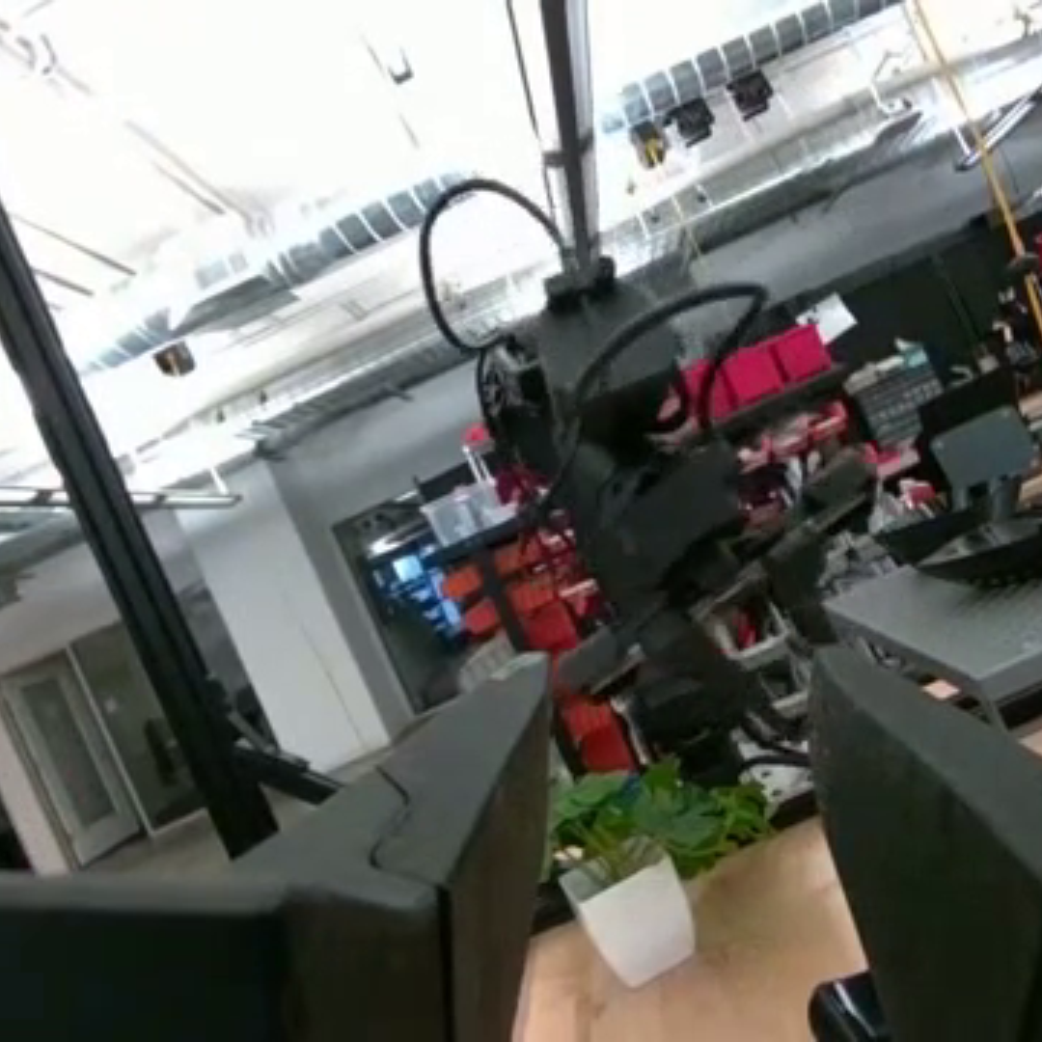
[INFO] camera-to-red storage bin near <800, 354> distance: 223.0 centimeters
